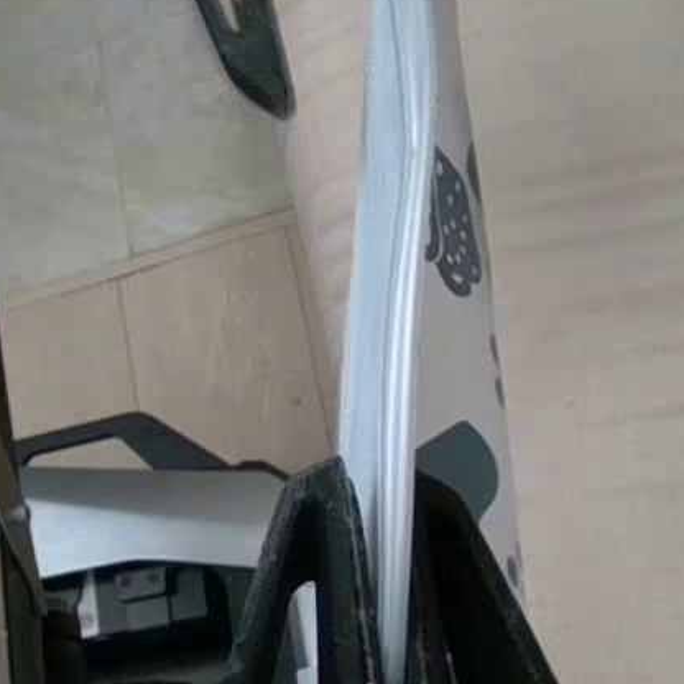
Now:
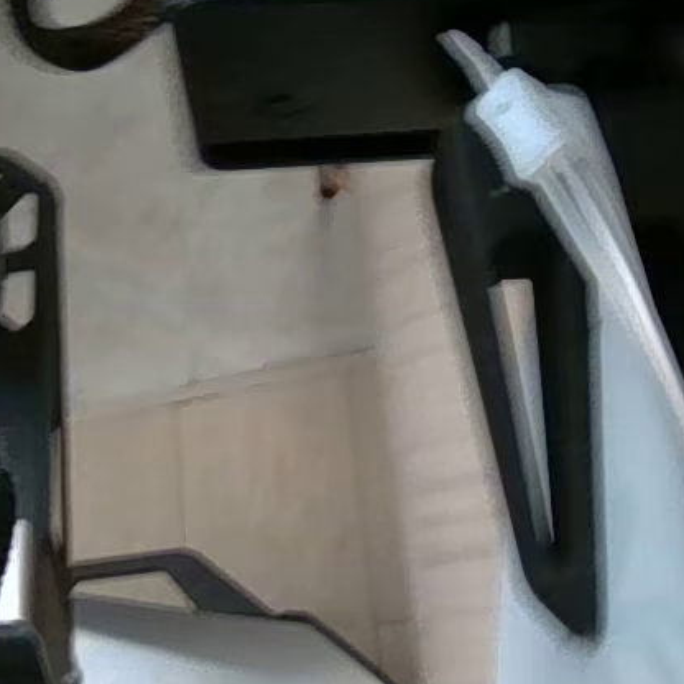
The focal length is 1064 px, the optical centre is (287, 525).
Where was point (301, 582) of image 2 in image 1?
[259, 437]
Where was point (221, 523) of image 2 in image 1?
[173, 391]
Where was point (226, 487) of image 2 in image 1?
[175, 357]
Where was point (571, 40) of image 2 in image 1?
out of view
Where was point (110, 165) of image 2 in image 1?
[25, 38]
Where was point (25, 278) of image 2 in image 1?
out of view
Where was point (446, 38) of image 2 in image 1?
out of view
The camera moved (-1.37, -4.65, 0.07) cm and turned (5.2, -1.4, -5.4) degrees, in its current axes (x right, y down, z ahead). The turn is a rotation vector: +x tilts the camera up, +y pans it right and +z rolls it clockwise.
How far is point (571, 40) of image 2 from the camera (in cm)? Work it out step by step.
Same point in image 1: out of view, so can't triangulate
Depth: about 13.8 cm
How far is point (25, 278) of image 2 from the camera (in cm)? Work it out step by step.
Same point in image 1: out of view, so can't triangulate
Depth: about 58.3 cm
